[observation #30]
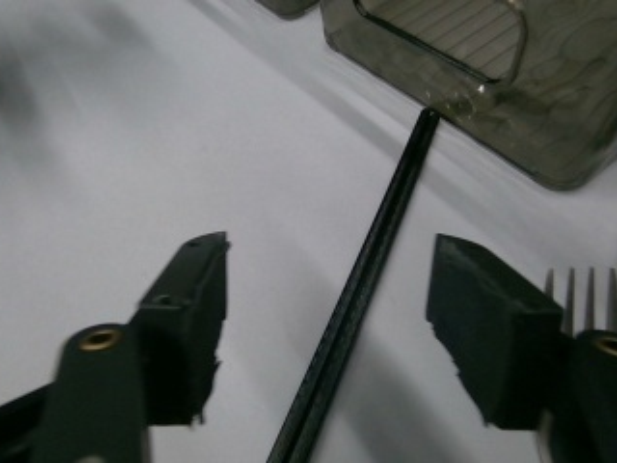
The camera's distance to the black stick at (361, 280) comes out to 154 mm.
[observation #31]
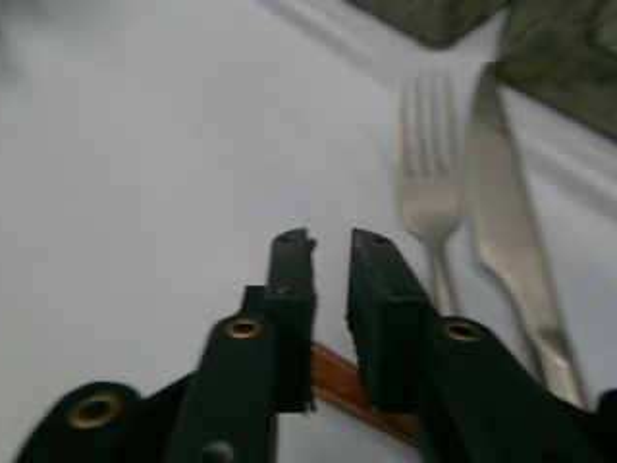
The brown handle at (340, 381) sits 129 mm from the camera.
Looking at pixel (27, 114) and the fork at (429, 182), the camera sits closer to the fork at (429, 182).
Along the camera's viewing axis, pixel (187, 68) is 222 mm out.
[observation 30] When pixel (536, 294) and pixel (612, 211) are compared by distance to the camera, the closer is pixel (536, 294).
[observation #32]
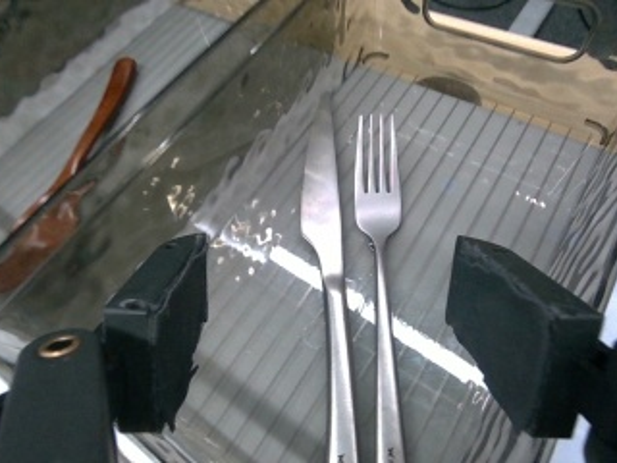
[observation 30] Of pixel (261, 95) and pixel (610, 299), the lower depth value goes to pixel (610, 299).
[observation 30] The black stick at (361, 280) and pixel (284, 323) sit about 32 mm from each other.
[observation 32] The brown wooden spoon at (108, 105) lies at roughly 273 mm from the camera.
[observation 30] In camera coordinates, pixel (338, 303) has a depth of 151 mm.
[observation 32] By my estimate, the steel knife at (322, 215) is 222 mm from the camera.
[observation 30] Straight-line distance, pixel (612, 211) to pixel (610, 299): 35 mm.
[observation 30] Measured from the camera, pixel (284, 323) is 151 mm away.
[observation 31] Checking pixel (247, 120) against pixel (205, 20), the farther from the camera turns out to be pixel (205, 20).
